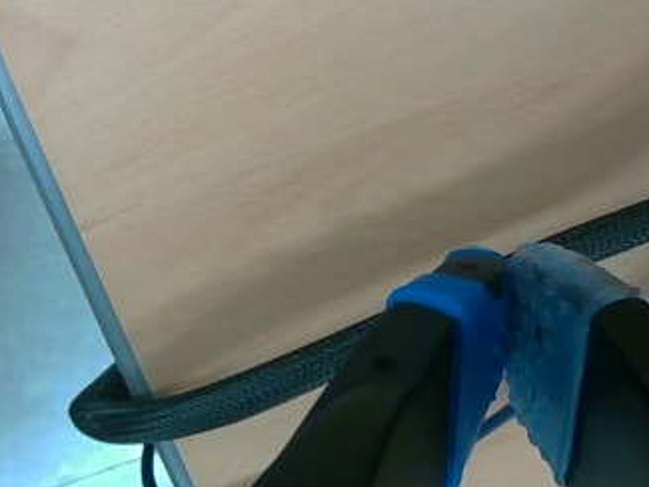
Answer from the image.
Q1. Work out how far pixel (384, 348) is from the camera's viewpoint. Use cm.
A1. About 10 cm.

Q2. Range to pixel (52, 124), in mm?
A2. About 263 mm.

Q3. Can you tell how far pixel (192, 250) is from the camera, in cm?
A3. About 27 cm.

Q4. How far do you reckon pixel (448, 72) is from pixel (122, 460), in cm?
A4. About 93 cm.

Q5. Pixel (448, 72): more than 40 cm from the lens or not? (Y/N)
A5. N.

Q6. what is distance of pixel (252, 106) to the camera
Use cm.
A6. About 26 cm.

